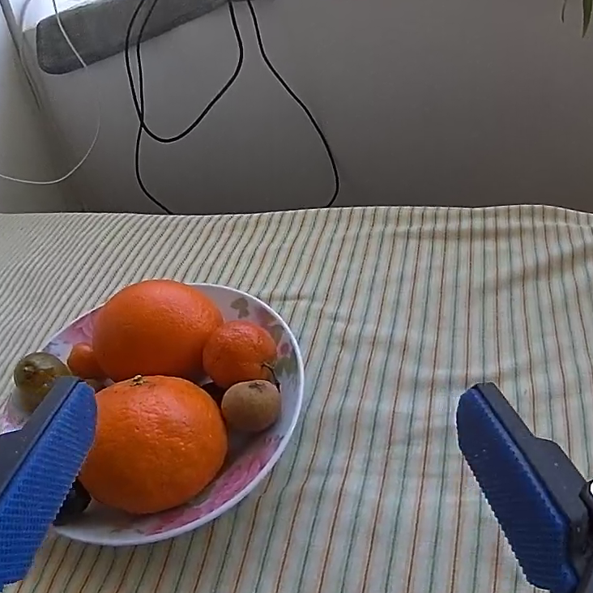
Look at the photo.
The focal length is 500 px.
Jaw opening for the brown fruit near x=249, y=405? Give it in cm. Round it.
roughly 3cm
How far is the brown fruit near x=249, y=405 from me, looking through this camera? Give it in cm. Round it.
roughly 22cm
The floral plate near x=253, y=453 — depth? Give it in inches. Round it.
roughly 9in
